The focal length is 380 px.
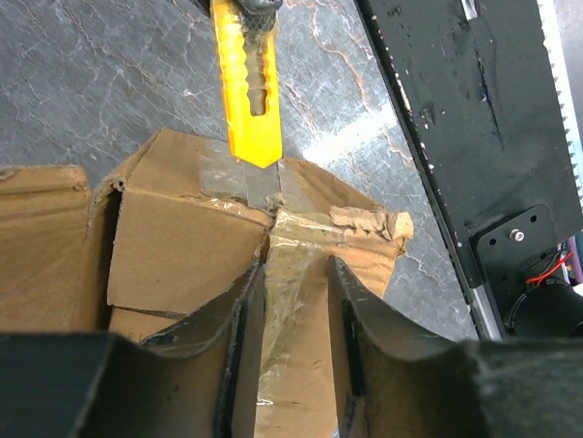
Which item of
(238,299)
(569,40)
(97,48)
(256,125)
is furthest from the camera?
(569,40)

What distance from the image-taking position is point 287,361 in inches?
6.16

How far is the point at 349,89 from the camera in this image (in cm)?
26.2

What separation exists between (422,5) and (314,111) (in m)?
0.101

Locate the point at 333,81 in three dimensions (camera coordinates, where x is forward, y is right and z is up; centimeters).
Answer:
(25.8, 2.9, 9.4)

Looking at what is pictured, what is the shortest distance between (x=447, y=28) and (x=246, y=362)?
26.4 centimetres

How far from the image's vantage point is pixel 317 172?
0.811ft

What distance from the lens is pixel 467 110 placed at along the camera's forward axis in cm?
27.9

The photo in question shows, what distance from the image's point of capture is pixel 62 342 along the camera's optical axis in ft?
0.114

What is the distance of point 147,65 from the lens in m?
0.237

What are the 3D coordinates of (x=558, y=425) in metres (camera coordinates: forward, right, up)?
(0.029, 0.021, -0.016)

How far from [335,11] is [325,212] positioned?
0.166 meters

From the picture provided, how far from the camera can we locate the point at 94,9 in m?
0.223

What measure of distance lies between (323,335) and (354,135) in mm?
163

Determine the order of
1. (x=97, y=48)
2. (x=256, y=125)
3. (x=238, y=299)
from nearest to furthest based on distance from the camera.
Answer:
(x=238, y=299)
(x=256, y=125)
(x=97, y=48)

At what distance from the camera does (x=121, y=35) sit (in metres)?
0.229

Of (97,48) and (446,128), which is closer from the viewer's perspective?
(97,48)

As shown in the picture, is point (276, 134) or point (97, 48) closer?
point (276, 134)

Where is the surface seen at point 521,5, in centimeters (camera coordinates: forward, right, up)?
(25.9, 16.2, 15.0)

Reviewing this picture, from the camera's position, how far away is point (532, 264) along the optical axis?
1.065 ft

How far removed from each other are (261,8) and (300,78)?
14.9cm

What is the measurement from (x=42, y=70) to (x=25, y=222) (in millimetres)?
179
